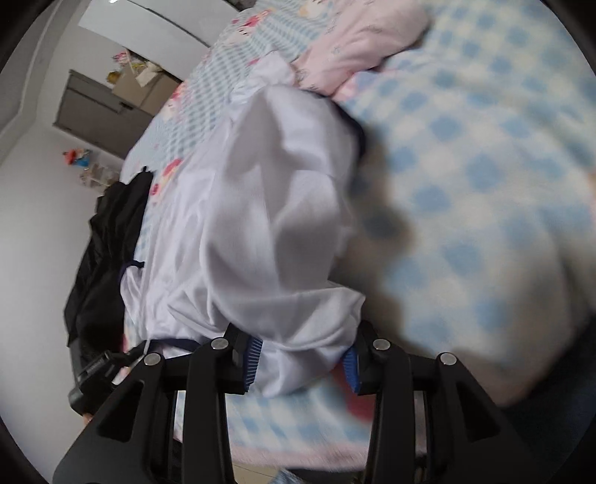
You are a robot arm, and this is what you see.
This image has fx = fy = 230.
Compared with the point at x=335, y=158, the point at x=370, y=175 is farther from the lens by 0.9 inches.
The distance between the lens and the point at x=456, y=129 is 3.1 inches.
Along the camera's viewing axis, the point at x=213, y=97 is 17.1 inches out.
